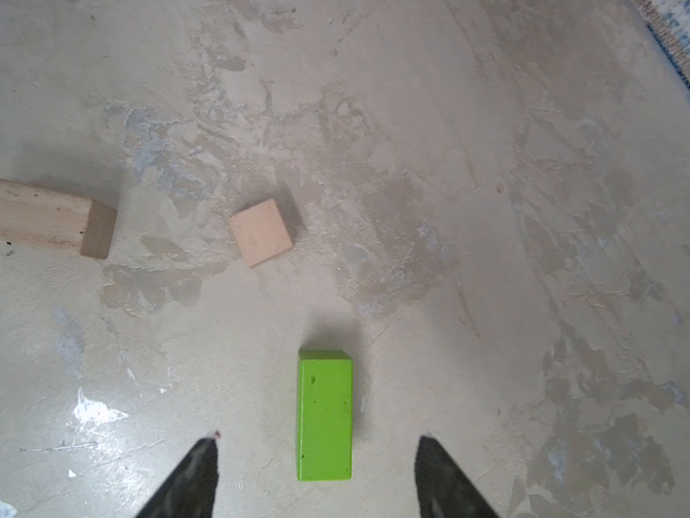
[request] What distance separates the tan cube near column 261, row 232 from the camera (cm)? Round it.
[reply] 20 centimetres
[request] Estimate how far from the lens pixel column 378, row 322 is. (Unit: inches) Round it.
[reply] 9 inches
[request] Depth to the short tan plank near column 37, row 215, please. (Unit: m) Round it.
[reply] 0.17 metres
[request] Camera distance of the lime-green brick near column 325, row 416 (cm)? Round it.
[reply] 19 centimetres
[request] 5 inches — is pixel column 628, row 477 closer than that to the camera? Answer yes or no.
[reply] no
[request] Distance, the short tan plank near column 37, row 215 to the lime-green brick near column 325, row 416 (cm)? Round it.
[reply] 18 centimetres
